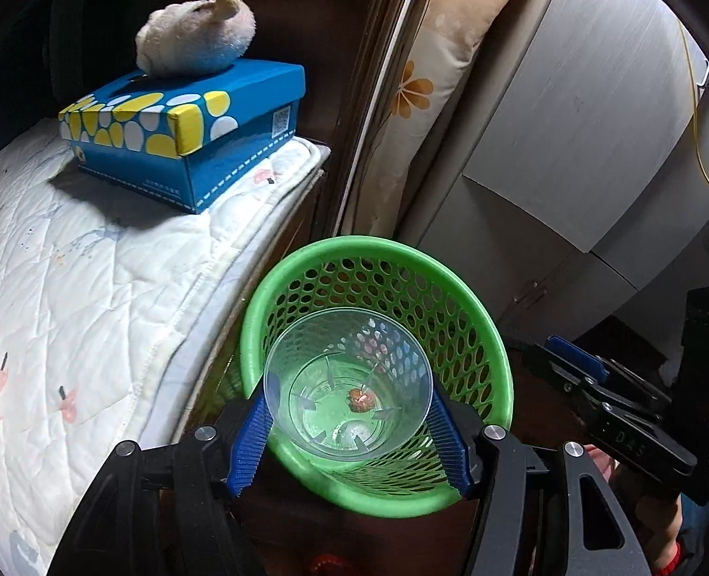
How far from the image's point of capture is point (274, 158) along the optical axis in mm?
249

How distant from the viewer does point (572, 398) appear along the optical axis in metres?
0.121

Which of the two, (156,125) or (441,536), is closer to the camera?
(156,125)

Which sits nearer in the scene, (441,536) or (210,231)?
(210,231)

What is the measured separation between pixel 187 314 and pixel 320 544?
2.203 ft

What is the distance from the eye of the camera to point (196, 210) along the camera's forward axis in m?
0.186

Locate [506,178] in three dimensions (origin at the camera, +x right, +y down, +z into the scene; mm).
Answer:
(294, -215, 479)

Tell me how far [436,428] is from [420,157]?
29.69 inches

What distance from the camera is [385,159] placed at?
62.7 centimetres

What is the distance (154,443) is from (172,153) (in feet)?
0.546

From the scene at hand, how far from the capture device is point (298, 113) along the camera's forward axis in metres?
0.272

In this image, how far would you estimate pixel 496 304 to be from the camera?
77.1cm

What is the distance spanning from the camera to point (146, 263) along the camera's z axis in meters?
0.159

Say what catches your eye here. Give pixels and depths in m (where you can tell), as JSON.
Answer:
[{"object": "clear plastic cup", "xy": [349, 384]}, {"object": "quilted white bed", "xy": [90, 276]}, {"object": "blue spotted box", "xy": [180, 130], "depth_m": 0.127}, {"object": "plush toy", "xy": [198, 31]}, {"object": "green mesh basket", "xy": [467, 313]}]

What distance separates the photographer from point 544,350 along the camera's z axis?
0.474ft

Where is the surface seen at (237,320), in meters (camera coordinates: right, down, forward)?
(-0.085, 0.023, 0.199)

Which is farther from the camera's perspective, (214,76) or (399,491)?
(399,491)

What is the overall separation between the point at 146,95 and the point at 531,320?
99.3 centimetres
